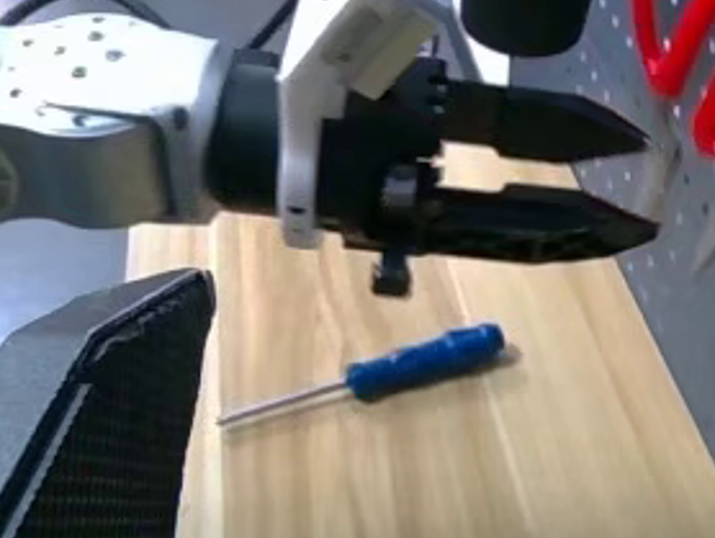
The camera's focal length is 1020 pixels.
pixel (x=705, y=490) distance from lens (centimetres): 45.5
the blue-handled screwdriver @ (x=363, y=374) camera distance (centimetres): 50.6
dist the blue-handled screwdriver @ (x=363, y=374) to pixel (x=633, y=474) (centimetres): 13.9
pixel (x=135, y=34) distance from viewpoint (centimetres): 33.8
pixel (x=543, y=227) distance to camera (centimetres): 33.2
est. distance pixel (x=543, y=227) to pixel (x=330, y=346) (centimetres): 22.2
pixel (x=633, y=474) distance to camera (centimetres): 46.4
